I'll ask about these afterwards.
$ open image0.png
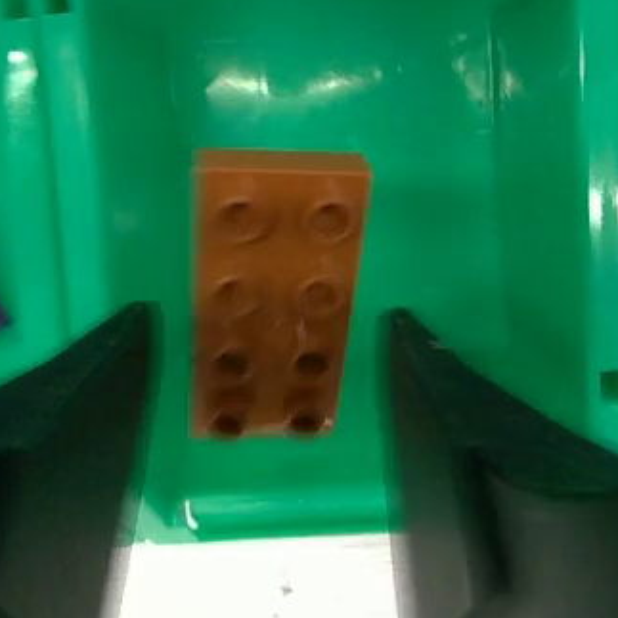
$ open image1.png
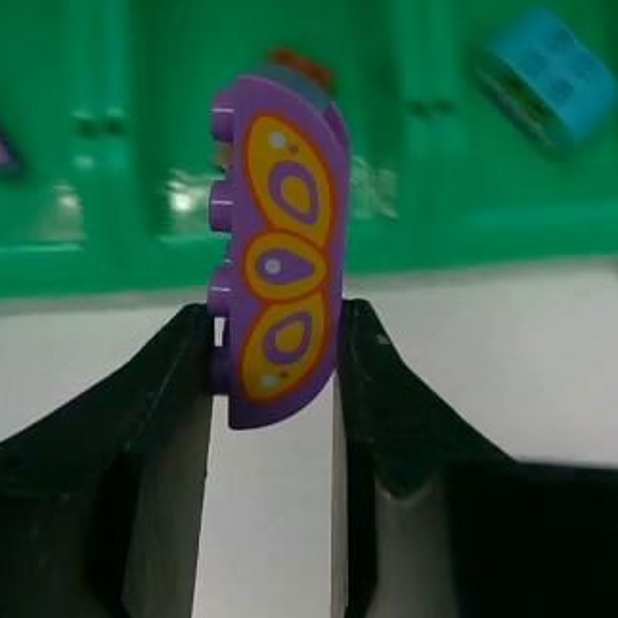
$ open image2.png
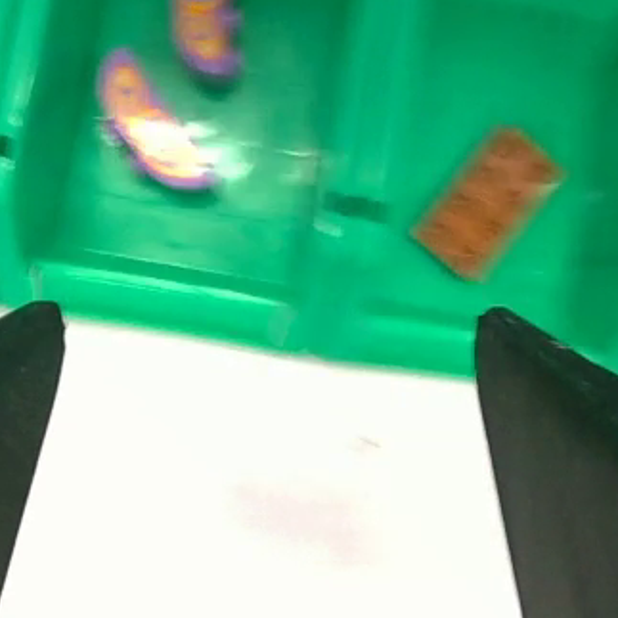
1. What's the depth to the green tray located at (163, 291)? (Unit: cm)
The green tray located at (163, 291) is at a depth of 27.6 cm.
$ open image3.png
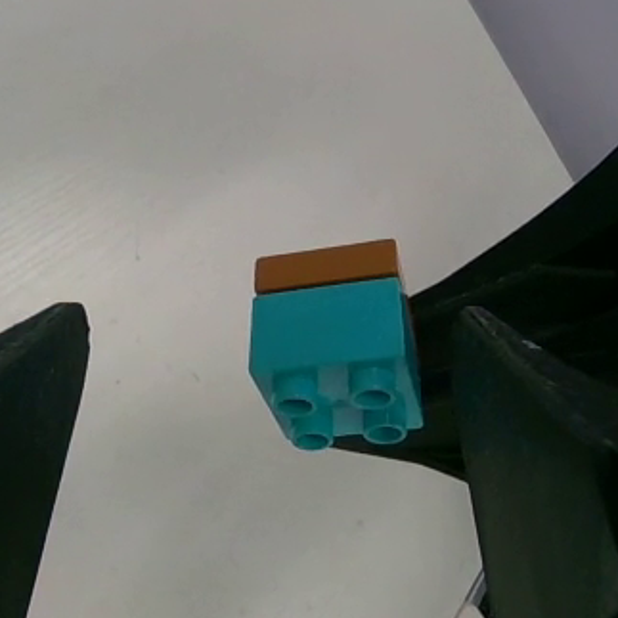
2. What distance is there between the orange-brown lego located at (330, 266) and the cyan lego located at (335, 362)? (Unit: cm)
The vector from the orange-brown lego located at (330, 266) to the cyan lego located at (335, 362) has a length of 2.4 cm.
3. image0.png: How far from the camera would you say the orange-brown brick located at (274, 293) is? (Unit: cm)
The picture puts the orange-brown brick located at (274, 293) at a depth of 13.6 cm.
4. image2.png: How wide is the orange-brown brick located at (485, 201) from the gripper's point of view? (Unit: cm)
To grasp the orange-brown brick located at (485, 201), the gripper must open about 3.6 cm.
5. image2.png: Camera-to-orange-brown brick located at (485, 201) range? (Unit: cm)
The camera is separated from the orange-brown brick located at (485, 201) by 32.2 cm.
